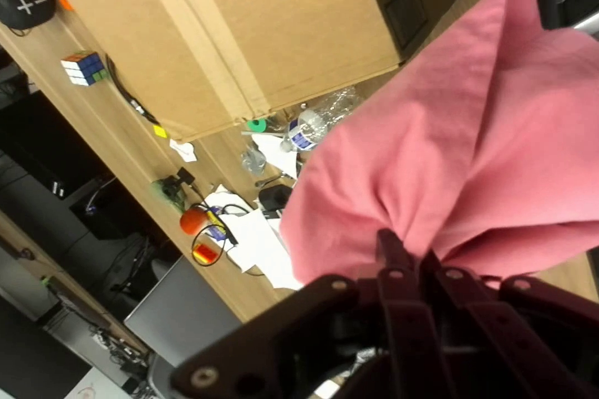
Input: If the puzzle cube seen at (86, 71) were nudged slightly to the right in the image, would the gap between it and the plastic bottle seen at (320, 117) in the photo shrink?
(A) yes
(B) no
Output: A
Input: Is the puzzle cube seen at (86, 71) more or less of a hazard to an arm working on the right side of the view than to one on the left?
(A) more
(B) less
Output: B
